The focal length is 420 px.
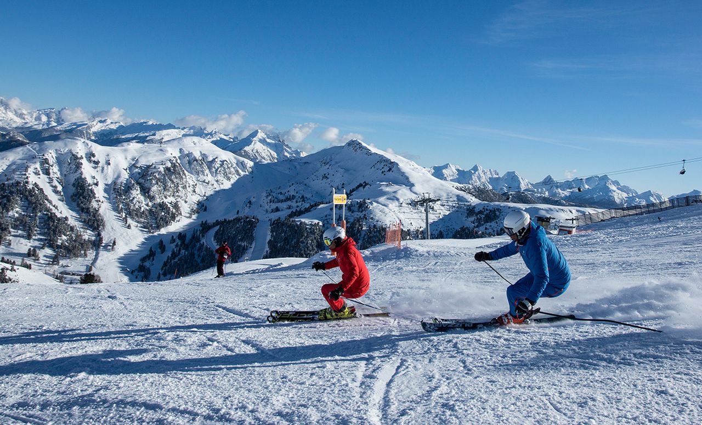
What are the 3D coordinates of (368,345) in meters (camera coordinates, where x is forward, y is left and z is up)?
(5.99, -0.26, -1.92)

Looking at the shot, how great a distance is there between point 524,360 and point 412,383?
145 cm

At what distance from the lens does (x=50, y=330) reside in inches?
296

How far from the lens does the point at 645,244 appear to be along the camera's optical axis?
63.3ft

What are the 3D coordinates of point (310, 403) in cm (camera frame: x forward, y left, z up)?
(407, 40, -188)

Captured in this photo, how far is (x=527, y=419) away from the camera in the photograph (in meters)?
3.55

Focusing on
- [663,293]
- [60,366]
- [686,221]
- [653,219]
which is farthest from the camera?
[653,219]

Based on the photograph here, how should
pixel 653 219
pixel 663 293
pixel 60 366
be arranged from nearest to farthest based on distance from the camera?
pixel 60 366 → pixel 663 293 → pixel 653 219

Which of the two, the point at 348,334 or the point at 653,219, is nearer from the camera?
the point at 348,334

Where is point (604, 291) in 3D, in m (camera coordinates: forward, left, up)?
(8.07, -4.93, -1.54)

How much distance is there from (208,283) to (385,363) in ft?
38.5

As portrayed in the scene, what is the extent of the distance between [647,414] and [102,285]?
1585 centimetres

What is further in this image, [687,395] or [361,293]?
[361,293]

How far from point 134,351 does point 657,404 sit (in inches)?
249

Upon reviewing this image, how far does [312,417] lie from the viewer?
3791 millimetres

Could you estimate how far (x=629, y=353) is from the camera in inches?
190

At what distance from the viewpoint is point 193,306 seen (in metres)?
9.76

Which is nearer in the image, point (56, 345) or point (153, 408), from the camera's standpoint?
point (153, 408)

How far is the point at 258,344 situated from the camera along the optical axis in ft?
20.8

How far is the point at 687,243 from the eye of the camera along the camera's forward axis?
17469 mm

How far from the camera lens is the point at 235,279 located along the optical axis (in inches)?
646

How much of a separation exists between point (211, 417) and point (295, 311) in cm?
455

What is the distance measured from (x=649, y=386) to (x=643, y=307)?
3.06m
